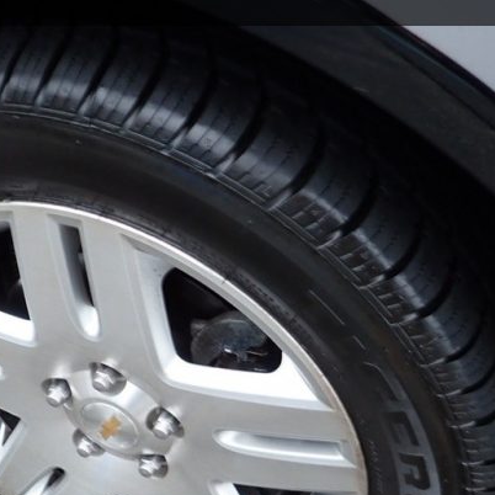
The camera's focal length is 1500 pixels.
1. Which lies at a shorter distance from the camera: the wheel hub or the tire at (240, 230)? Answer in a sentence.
From the camera's viewpoint, the closer of the wheel hub and the tire at (240, 230) is the tire.
